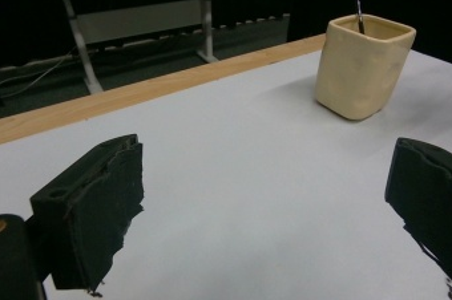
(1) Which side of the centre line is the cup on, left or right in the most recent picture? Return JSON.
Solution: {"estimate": "right"}
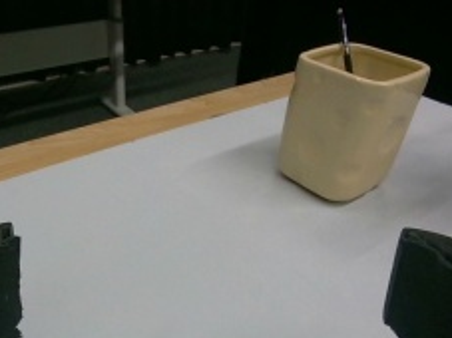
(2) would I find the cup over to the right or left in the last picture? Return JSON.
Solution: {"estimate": "right"}
